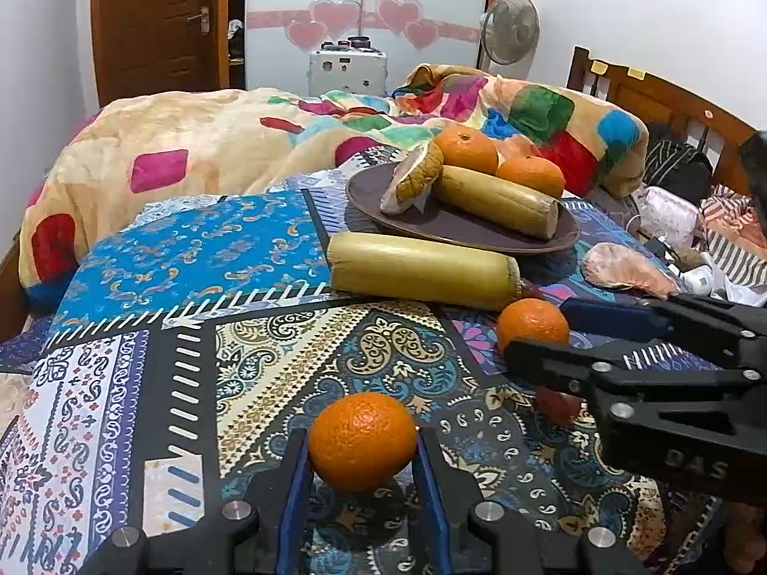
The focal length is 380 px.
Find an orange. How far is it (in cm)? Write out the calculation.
Position in the image: (361, 440)
Endpoints: (344, 397), (380, 485)
Size in pixels = √((380 − 344)² + (485 − 397)²) = 95 px
Actual size ≈ 2.8 cm
Depth = focal length × actual size ÷ size in pixels = 380 × 2.8 ÷ 95 = 11.2 cm
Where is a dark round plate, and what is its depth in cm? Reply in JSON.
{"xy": [443, 223], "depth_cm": 27.5}
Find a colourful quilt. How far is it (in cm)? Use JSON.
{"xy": [153, 148], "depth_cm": 47.4}
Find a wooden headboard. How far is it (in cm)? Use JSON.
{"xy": [638, 92], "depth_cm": 93.3}
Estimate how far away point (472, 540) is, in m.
0.072
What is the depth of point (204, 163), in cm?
46.2
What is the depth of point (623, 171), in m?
0.625
